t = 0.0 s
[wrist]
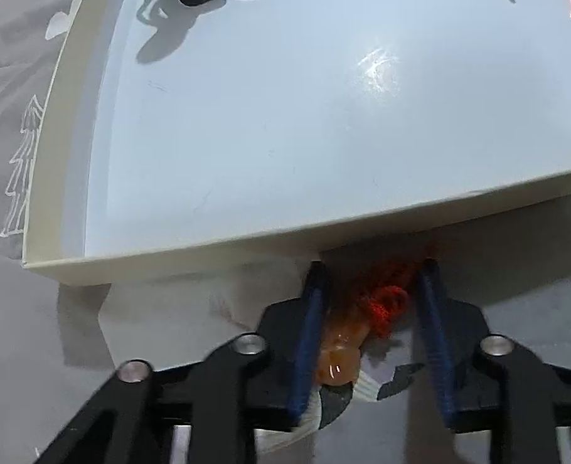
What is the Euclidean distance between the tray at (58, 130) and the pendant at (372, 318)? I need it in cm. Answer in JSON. {"result_cm": 13.9}
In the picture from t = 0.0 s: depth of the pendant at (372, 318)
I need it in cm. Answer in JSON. {"result_cm": 11.8}
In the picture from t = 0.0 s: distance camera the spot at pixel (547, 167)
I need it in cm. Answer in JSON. {"result_cm": 12.6}
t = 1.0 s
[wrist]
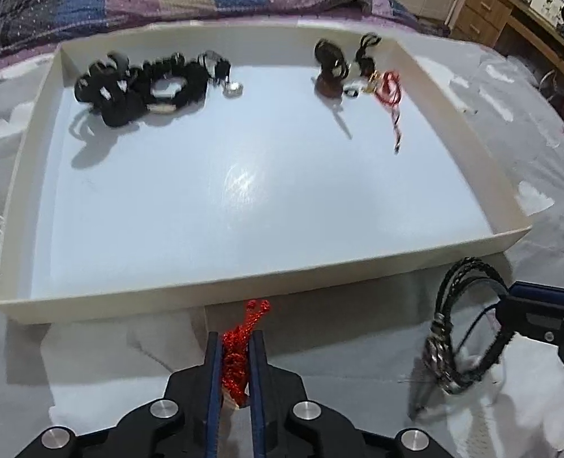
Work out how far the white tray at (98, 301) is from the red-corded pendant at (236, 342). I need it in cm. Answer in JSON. {"result_cm": 6.6}
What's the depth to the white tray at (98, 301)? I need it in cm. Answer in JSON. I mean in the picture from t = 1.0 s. {"result_cm": 13.3}
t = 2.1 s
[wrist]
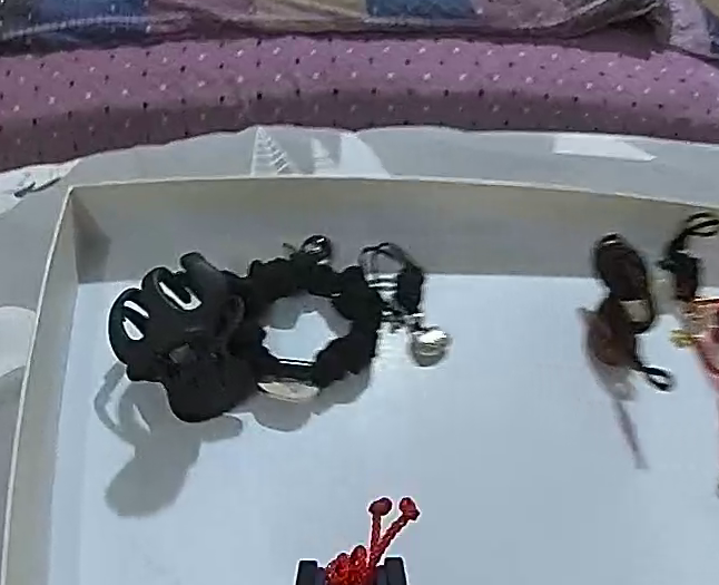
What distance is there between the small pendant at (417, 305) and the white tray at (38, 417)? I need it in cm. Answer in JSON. {"result_cm": 15.3}
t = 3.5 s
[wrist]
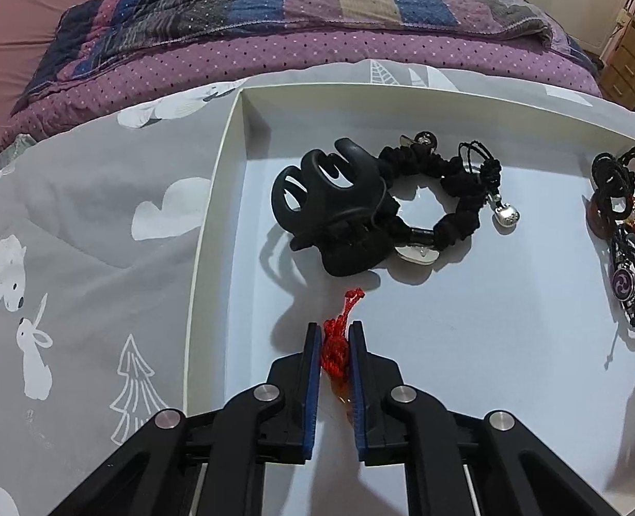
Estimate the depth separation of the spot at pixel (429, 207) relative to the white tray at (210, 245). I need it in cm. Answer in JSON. {"result_cm": 3.2}
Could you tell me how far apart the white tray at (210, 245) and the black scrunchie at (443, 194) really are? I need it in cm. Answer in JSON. {"result_cm": 11.9}
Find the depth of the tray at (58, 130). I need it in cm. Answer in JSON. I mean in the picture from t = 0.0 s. {"result_cm": 13.7}
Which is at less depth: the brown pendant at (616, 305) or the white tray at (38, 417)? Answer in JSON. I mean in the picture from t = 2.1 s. {"result": "white tray"}
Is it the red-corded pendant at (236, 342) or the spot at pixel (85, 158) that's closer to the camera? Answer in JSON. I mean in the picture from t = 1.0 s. {"result": "red-corded pendant at (236, 342)"}
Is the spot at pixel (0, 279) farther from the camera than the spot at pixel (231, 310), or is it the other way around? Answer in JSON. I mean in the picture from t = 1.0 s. {"result": "spot at pixel (231, 310)"}
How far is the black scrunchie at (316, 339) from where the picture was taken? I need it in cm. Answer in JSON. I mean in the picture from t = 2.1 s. {"result_cm": 26.9}
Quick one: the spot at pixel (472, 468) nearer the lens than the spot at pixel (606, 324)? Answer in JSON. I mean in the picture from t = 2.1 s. {"result": true}
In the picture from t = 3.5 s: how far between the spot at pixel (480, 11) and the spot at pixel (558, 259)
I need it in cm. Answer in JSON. {"result_cm": 98.7}
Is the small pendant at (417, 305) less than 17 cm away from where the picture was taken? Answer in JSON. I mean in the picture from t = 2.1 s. {"result": false}
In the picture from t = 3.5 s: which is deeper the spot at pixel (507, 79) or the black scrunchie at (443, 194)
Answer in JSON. {"result": "spot at pixel (507, 79)"}
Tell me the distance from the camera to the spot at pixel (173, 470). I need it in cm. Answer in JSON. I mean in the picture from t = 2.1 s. {"result_cm": 22.5}
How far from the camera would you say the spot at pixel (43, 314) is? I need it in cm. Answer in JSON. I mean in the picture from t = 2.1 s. {"result_cm": 22.6}
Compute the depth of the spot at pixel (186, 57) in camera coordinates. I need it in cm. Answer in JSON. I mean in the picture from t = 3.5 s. {"result_cm": 69.6}
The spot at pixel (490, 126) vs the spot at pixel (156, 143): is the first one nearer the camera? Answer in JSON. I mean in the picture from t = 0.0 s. {"result": true}
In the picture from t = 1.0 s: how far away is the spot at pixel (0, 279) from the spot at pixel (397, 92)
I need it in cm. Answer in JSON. {"result_cm": 33.0}
